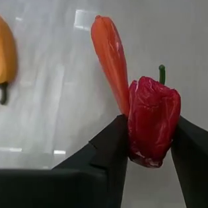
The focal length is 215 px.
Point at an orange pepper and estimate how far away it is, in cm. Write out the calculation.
Position in the image: (111, 53)
Endpoints: (102, 69), (125, 61)
Apparent size = √((125 − 102)² + (69 − 61)²) = 24 px
Actual size ≈ 1.2 cm
Depth = focal length × actual size / apparent size = 215 × 1.2 / 24 = 10.8 cm
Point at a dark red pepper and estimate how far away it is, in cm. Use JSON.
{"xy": [152, 120], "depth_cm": 8.5}
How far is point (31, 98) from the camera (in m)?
0.136
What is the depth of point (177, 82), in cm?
15.4
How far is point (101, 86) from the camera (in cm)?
14.5
